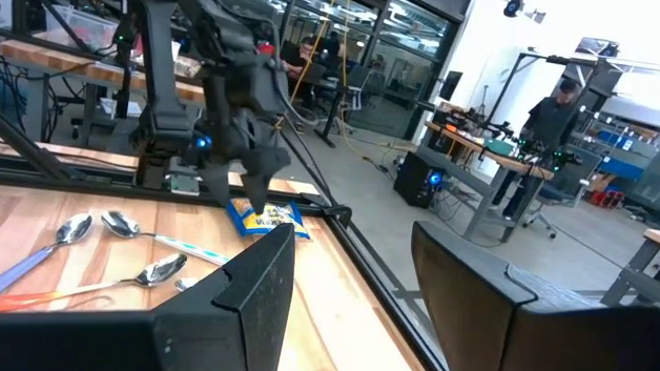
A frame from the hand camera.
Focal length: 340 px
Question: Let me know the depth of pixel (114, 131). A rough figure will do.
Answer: around 2.4 metres

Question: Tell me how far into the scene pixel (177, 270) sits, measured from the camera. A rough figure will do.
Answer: around 0.5 metres

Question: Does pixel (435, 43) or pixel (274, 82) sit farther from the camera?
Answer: pixel (435, 43)

